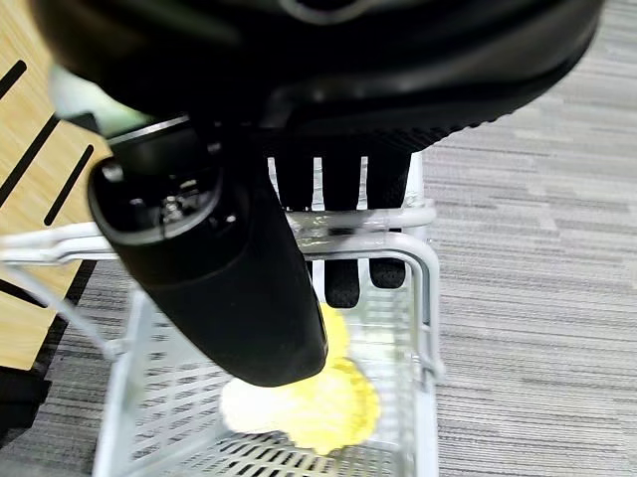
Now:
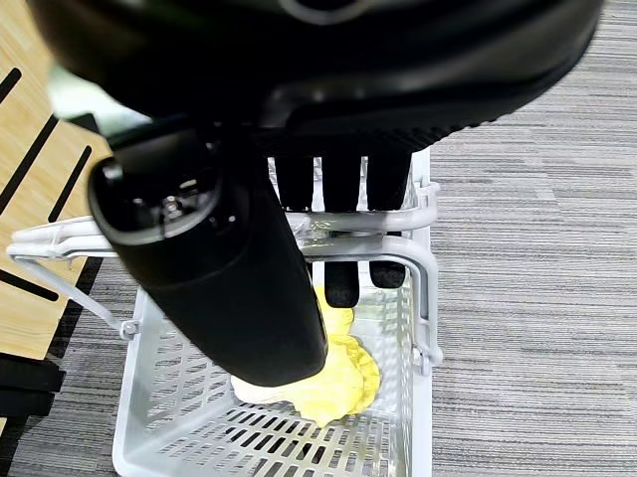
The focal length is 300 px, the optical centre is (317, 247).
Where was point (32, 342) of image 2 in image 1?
[19, 351]
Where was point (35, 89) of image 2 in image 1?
[39, 83]
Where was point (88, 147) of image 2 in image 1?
[89, 146]
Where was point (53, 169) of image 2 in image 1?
[52, 169]
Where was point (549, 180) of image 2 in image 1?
[552, 210]
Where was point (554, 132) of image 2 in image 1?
[557, 163]
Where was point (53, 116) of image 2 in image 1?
[54, 116]
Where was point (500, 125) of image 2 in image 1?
[505, 152]
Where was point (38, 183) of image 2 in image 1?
[36, 183]
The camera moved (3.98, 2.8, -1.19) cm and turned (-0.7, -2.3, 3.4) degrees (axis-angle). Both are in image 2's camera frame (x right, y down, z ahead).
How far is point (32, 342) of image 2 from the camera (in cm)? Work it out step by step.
In image 1: (19, 351)
Lens distortion: small
With the camera's turn undone = (19, 351) rotated by (0.7, 2.3, -3.4) degrees = (49, 360)
Parallax in y = 360 - 342 = 18 px
Pixels from centre = 360 - 247 = 113 px
Depth = (focal length * move down - pixels from centre * move ahead) / parallax = (300 * 2.8 - 113 * (-1.19)) / 18 = (840 - (-134.47)) / 18 = 974.47 / 18 = 54.1 cm
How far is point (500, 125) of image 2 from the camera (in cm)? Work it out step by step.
In image 1: (505, 152)
Lens distortion: small
With the camera's turn undone = (505, 152) rotated by (0.7, 2.3, -3.4) degrees = (517, 134)
Parallax in x = 517 - 500 = 17 px
Pixels from centre = 517 - 317 = 200 px
Depth = (focal length * move right - pixels from centre * move ahead) / parallax = (300 * 3.98 - 200 * (-1.19)) / 17 = (1194 - (-238)) / 17 = 1432 / 17 = 84.2 cm
